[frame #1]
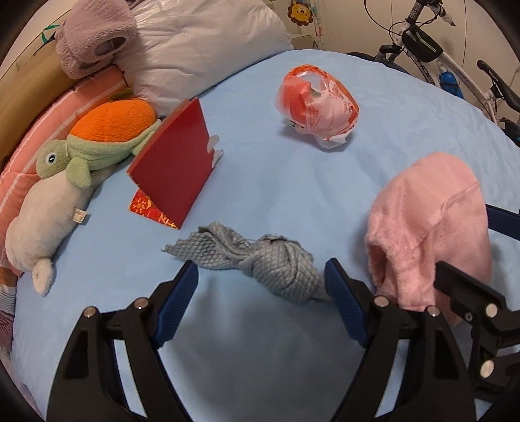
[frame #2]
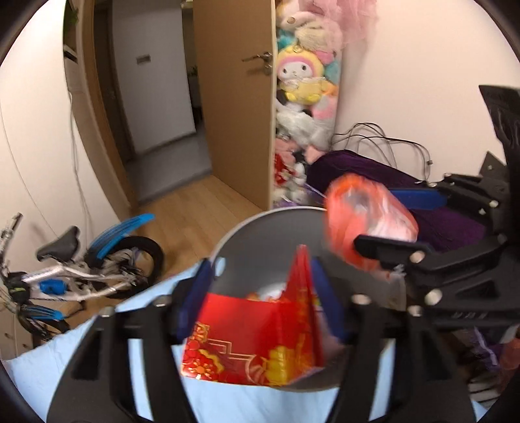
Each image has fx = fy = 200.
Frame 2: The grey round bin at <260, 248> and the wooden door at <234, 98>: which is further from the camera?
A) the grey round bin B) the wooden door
B
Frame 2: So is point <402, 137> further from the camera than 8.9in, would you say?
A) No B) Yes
B
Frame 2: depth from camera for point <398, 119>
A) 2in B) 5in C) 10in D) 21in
D
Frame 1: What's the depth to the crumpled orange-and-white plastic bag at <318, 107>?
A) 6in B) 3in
A
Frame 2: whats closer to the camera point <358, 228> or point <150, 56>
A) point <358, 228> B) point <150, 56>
A
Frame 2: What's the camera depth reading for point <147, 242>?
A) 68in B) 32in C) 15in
B
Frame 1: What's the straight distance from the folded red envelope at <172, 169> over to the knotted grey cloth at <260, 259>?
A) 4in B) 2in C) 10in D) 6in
A
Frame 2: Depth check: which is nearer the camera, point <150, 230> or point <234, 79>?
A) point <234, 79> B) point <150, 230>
A
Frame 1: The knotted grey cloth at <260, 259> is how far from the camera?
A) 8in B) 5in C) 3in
B
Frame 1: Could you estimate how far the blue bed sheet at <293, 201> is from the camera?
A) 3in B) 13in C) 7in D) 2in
C
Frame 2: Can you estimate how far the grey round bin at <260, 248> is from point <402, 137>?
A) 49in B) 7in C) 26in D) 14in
C
